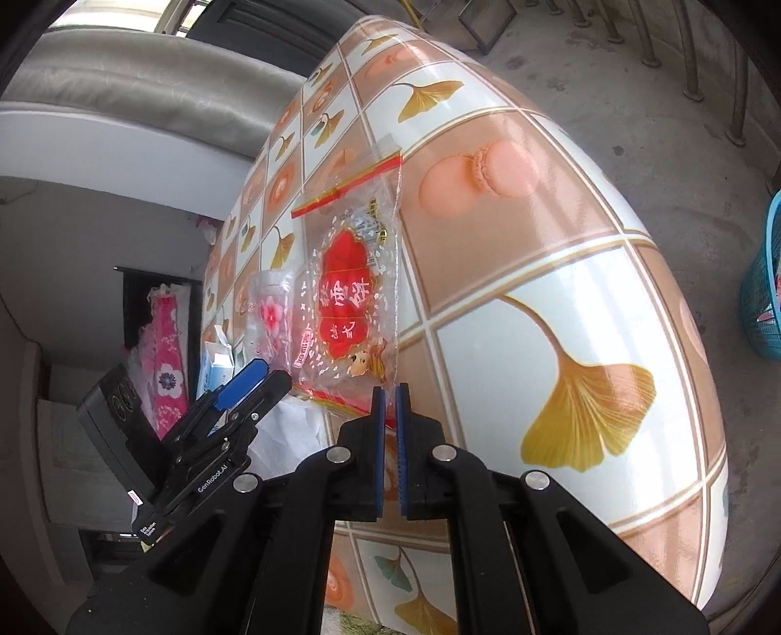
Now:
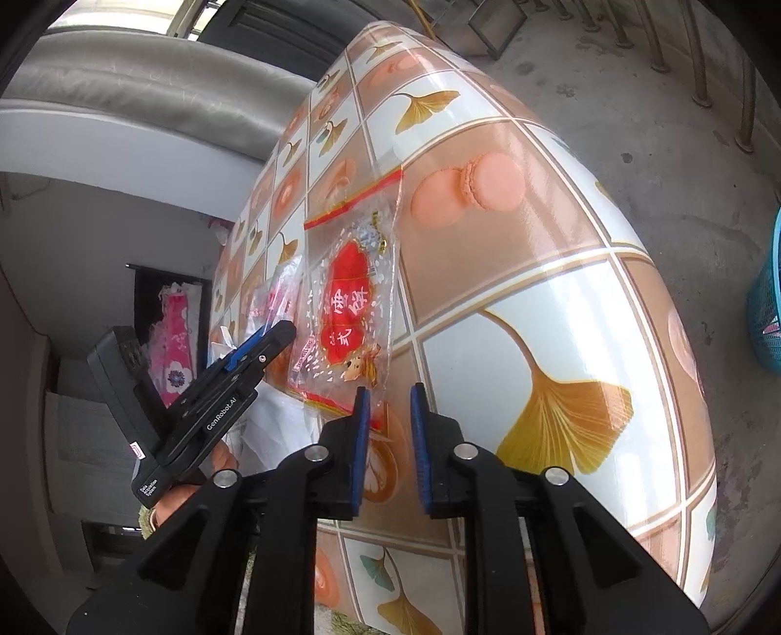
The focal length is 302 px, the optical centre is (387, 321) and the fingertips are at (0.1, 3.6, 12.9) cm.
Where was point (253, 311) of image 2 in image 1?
[248, 307]
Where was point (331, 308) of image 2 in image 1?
[331, 301]
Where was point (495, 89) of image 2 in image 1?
[497, 80]
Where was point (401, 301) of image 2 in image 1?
[411, 289]
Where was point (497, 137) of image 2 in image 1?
[505, 126]
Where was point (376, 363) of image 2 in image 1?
[383, 358]
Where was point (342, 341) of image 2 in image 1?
[348, 334]
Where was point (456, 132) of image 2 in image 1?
[462, 121]
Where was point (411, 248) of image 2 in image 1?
[420, 236]
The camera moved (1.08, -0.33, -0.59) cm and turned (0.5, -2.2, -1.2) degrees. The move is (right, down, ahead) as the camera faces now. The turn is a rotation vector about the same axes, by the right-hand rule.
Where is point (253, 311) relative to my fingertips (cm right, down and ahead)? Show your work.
Same point in image 1: (248, 307)
Lens distortion: small
Corrected for the turn = (248, 307) rotated by (-0.5, 2.2, 1.2) degrees = (262, 307)
Shift in x = 262 - 253 = 9 px, too small to triangulate
Depth ~ 33.2 cm
Right of the camera ~ -15.8 cm
Down from the camera ~ -1.2 cm
From the fingertips = (right, down, depth) - fingertips = (-15.8, -1.2, 33.2) - (0.1, 3.6, 12.9) = (-15.9, -4.8, 20.3) cm
Between the fingers? no
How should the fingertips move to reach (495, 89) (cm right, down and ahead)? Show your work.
Same point in image 1: (497, 80)
Lens distortion: too large to triangulate
Depth ~ 15.4 cm
Right of the camera ~ 7.6 cm
Down from the camera ~ -16.2 cm
From the fingertips = (right, down, depth) - fingertips = (7.6, -16.2, 15.4) - (0.1, 3.6, 12.9) = (7.5, -19.8, 2.5) cm
Between the fingers? no
